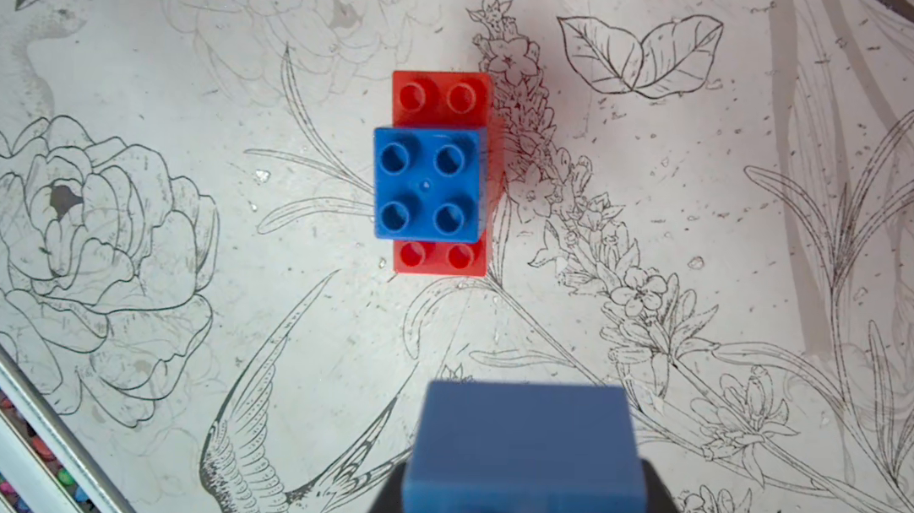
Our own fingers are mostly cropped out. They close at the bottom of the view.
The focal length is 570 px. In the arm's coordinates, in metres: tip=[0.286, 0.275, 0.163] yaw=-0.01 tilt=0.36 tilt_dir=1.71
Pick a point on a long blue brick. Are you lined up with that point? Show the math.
Long blue brick: at (528, 445)
Where the gripper would land: (525, 497)
Gap right in the image ≈ 0.001 m
Gap up in the image ≈ 0.017 m
Image right, in the arm's axes = (cos(yaw), sin(yaw)) = (cos(-0.01), sin(-0.01)) = (1.000, -0.010)
Image up, in the arm's axes = (-sin(yaw), cos(yaw)) = (0.010, 1.000)
Move = gap right · image right + gap up · image up = 0.001 · (1.000, -0.010) + 0.017 · (0.010, 1.000) = (0.001, 0.017) m
Target = tip + move = (0.286, 0.275) + (0.001, 0.017) = (0.287, 0.292) m
Distance to move = √(0.001² + 0.017²) = 0.017 m
Lined up (within 0.02 m)? 0.017 < 0.02, so yes
